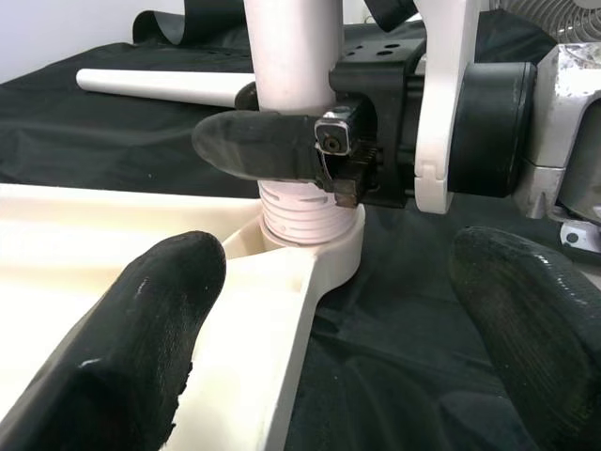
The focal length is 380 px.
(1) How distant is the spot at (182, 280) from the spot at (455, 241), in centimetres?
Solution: About 6.7 cm, straight-line.
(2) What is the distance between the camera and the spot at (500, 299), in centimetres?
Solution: Depth: 7.8 cm.
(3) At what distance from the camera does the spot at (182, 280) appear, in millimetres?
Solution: About 77 mm.
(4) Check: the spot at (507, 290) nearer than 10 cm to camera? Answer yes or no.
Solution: Yes.
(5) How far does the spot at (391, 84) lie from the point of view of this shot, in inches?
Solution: Maybe 4.6 in.
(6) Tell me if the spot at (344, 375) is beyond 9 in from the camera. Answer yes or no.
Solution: No.
